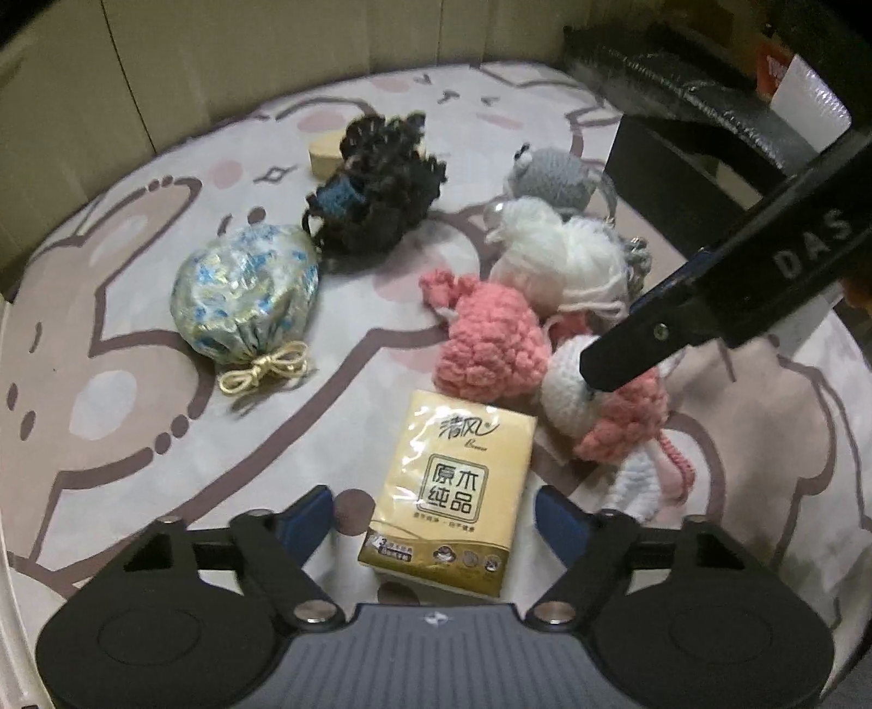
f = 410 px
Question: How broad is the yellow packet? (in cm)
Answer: 5.0 cm.

